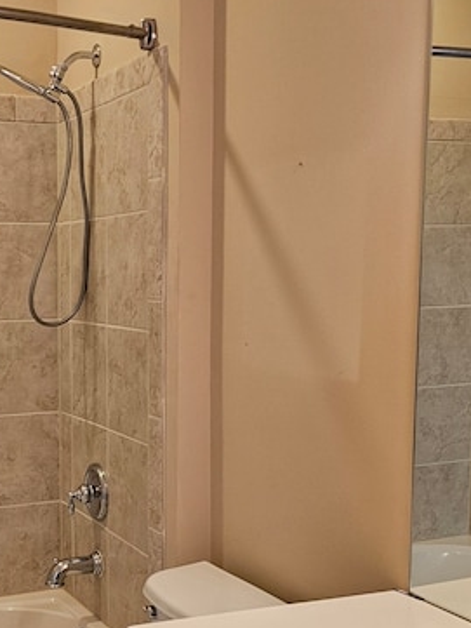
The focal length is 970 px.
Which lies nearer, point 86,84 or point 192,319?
point 192,319

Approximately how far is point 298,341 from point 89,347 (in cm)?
96

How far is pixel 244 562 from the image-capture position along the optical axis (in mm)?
2272

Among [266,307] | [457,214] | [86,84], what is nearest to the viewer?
[457,214]

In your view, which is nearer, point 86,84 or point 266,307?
point 266,307

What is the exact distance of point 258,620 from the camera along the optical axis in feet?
5.07

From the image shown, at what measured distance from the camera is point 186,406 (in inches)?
93.3

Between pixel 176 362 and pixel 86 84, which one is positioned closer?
pixel 176 362

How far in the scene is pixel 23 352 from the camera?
3036 millimetres

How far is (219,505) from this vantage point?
2.38 m

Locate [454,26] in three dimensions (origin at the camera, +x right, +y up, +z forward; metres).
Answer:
(0.34, 0.45, 1.69)

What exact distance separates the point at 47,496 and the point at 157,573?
0.88 metres

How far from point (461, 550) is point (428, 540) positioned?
0.24 ft

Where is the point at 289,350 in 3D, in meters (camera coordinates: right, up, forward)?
(0.11, -0.08, 2.10)

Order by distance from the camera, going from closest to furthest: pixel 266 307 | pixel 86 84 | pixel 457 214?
pixel 457 214
pixel 266 307
pixel 86 84

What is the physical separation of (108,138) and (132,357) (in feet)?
2.01

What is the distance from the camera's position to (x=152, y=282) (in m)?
2.43

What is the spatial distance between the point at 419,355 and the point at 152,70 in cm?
109

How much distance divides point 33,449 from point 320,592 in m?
1.35

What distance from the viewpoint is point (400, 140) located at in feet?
5.89

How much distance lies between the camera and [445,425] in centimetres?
169

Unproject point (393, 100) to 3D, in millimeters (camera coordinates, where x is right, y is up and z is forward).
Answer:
(271, 368, 1816)

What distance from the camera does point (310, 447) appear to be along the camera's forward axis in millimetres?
2036
